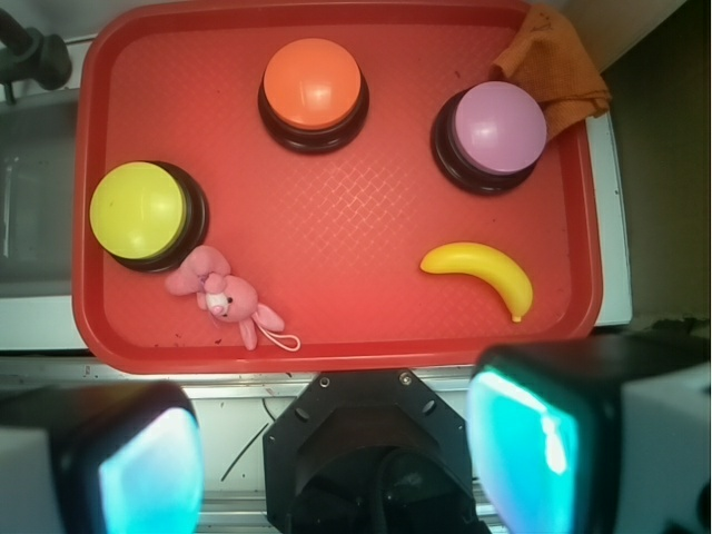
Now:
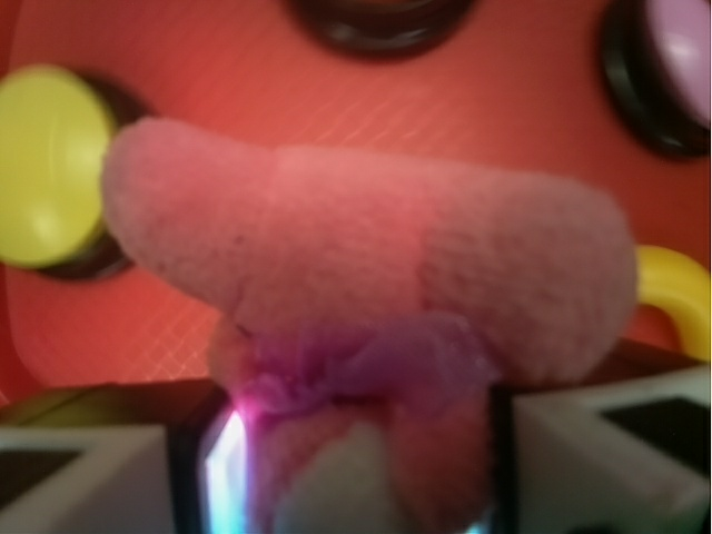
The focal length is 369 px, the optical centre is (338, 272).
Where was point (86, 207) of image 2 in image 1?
[161, 233]
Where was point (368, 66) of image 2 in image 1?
[309, 157]
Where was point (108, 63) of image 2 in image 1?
[164, 156]
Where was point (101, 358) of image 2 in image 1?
[156, 326]
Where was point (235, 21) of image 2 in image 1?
[237, 134]
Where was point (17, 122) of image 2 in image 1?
[122, 188]
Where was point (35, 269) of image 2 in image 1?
[123, 269]
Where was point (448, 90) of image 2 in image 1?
[353, 168]
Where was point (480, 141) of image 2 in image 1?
[371, 195]
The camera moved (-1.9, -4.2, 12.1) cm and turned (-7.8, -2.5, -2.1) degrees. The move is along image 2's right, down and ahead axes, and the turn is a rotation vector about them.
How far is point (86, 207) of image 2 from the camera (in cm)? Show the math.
Same point in image 1: (161, 233)
Lens distortion: too large to triangulate
Depth ≈ 12.6 cm
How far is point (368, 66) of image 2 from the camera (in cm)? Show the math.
Same point in image 1: (309, 157)
Lens distortion: small
Without the rotation = (309, 157) rotated by (7.8, 2.5, 2.1) degrees = (329, 99)
Shift in x = 329 - 368 = -39 px
Pixels from centre = 329 - 338 = -9 px
Depth = (focal length * move right - pixels from centre * move ahead) / shift = (369 * (-1.9) - (-9) * 12.1) / (-39) = (-701.1 - (-108.9)) / (-39) = -592.2 / (-39) = 15.2 cm
